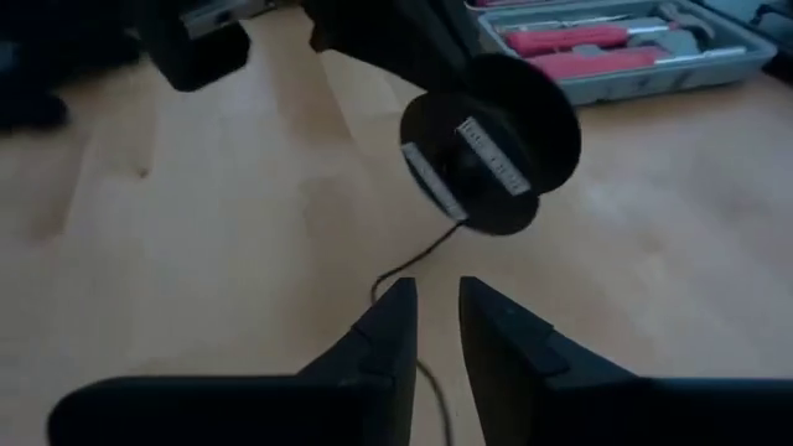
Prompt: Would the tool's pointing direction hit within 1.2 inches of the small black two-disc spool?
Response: No

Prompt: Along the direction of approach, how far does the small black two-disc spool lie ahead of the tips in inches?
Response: 2.0

